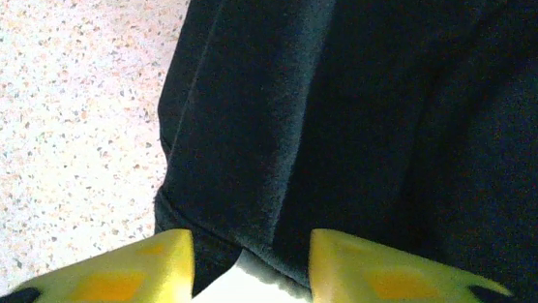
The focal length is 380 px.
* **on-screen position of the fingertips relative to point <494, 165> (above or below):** Below.
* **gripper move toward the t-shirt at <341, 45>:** Right: 0.03m, then up: 0.03m, then forward: 0.07m.
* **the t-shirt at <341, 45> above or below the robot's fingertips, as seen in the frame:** Above.
